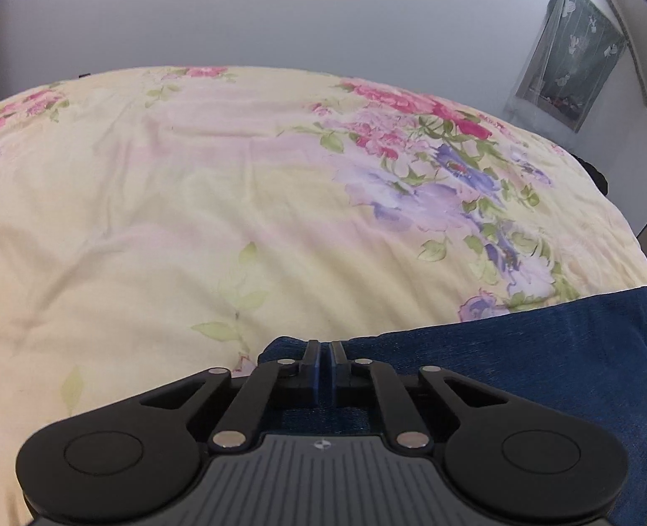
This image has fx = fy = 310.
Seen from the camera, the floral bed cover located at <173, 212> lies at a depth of 20.6cm.
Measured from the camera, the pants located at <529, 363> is 17.9cm away.
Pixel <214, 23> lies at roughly 106.0cm from the camera.
